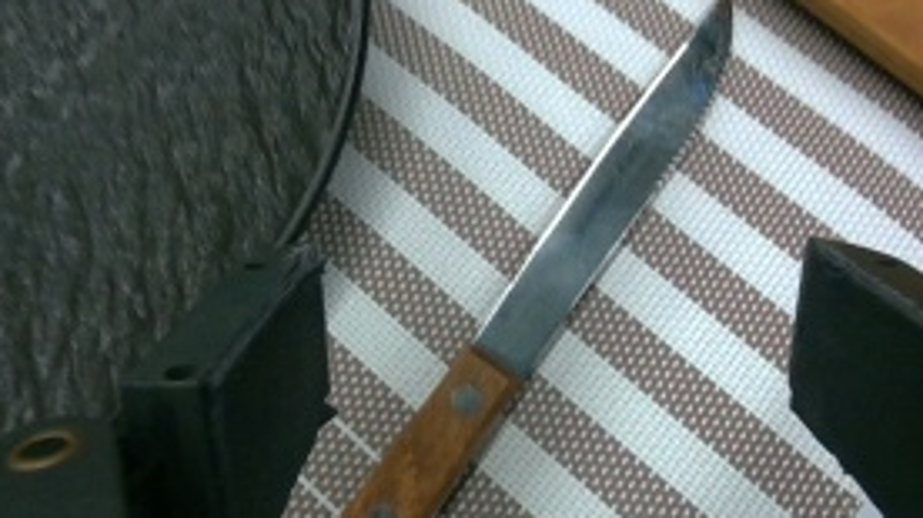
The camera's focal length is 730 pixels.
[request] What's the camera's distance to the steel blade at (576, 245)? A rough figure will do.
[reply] From the lens, the steel blade at (576, 245) is about 17 cm away.
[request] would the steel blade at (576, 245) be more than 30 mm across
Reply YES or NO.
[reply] NO
